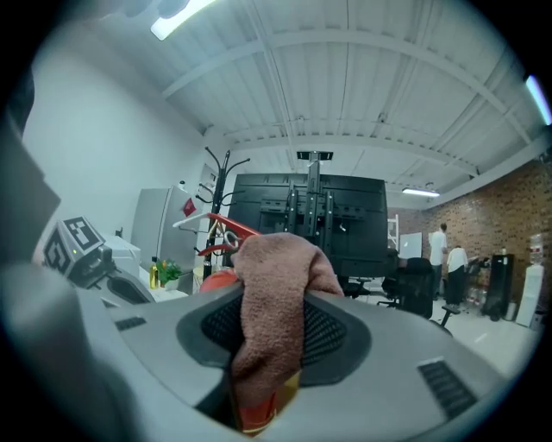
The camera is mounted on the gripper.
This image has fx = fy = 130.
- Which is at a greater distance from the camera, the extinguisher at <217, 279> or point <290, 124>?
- point <290, 124>
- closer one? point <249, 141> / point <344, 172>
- point <249, 141>
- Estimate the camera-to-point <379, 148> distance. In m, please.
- 1.65m
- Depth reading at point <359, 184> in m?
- 0.83m
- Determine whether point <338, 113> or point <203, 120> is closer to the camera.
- point <338, 113>
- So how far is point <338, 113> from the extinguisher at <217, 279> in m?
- 2.25m
